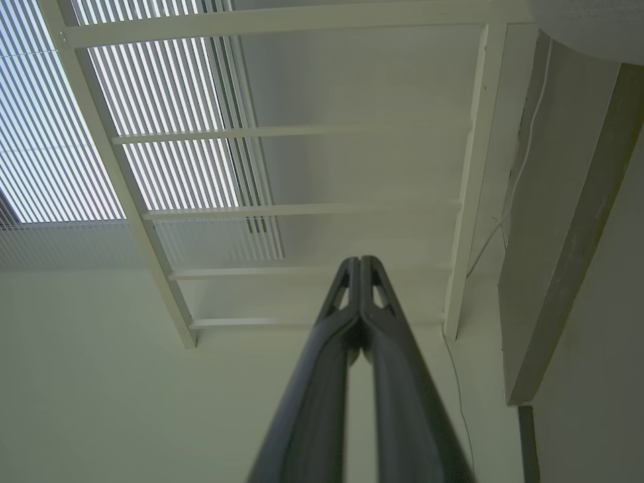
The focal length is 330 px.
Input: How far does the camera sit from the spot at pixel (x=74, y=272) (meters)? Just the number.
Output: 1.291
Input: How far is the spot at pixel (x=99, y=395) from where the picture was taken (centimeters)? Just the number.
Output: 111.0
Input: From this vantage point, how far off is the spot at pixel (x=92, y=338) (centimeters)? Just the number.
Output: 118.6
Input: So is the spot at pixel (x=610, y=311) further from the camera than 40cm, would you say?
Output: Yes.
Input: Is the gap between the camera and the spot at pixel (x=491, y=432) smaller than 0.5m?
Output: No.
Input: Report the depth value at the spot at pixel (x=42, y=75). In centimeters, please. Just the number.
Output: 94.8
